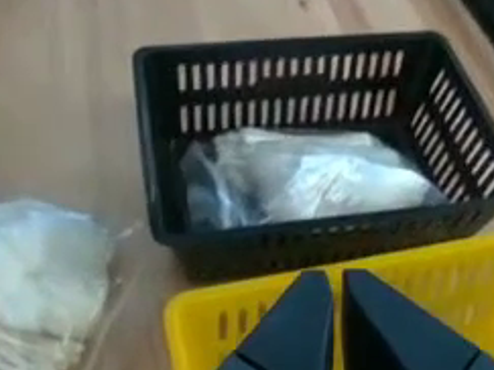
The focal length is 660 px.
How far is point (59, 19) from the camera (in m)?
0.400
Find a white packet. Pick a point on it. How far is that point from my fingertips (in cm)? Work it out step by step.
Where the fingertips would meet: at (345, 290), depth ≈ 10.9 cm
White packet: at (299, 179), depth ≈ 26.9 cm
Forward = object depth − fingertip depth = 26.9 − 10.9 = 16.0 cm
Right of the fingertips ≈ -0.3 cm
Down from the fingertips ≈ -1.8 cm
Total distance = √(forward² + right² + down²) = √(16.0² + (-0.3)² + (-1.8)²) = 16.1 cm
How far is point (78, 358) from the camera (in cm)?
25.2
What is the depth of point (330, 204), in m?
0.266
